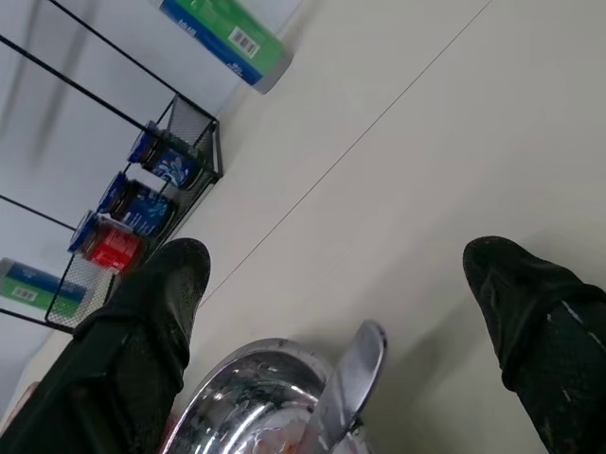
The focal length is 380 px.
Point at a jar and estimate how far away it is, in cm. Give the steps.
Position in the image: (135, 205)
Edge pixels: (107, 190), (167, 224)
Size in the image = √((167 - 107)² + (224 - 190)²) = 69 px
Physical size ≈ 7.9 cm
Depth = focal length · physical size / size in the image = 380 · 7.9 / 69 = 43.5 cm
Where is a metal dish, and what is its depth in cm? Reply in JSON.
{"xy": [253, 404], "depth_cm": 17.2}
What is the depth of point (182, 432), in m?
0.180
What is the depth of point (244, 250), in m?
0.284
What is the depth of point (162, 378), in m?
0.071
